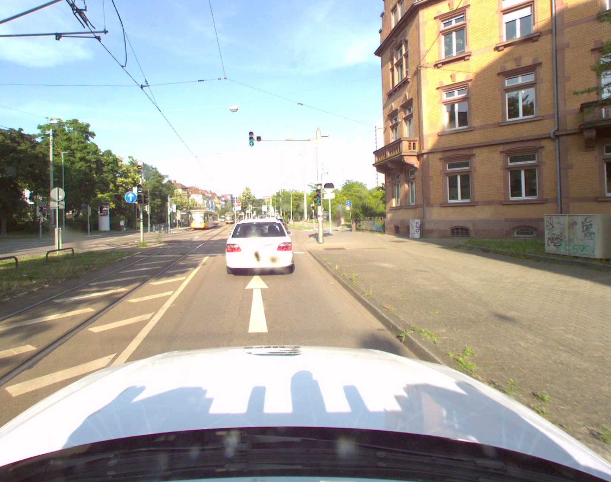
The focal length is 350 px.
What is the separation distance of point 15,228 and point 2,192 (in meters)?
21.5

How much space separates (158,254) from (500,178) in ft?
53.6

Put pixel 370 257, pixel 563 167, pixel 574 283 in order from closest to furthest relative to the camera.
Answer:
pixel 574 283, pixel 370 257, pixel 563 167

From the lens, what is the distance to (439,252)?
1252 cm

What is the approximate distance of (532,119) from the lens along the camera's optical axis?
1683 centimetres

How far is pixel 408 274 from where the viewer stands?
8.43 metres

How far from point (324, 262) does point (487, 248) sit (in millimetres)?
5523

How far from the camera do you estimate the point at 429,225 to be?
777 inches

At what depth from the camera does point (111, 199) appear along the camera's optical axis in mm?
49562

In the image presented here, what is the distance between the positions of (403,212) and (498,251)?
1109 cm

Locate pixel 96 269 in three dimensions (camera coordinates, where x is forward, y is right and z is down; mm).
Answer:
(10362, -6479, 891)

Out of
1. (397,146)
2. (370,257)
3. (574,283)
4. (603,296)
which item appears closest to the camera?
(603,296)

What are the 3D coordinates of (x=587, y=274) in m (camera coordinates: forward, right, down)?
(7.92, 5.58, 0.63)

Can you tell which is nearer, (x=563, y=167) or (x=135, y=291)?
(x=135, y=291)

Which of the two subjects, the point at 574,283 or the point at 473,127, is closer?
the point at 574,283

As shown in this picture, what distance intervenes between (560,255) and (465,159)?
33.2ft

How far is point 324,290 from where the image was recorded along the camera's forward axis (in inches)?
293

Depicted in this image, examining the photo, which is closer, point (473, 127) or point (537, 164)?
point (537, 164)

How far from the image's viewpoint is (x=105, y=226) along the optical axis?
46.0m

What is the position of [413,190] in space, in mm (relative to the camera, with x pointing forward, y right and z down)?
(22122, 6337, -3054)

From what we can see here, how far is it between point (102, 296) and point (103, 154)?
3658cm

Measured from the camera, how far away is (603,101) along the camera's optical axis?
919 cm

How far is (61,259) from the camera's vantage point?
12.3 metres
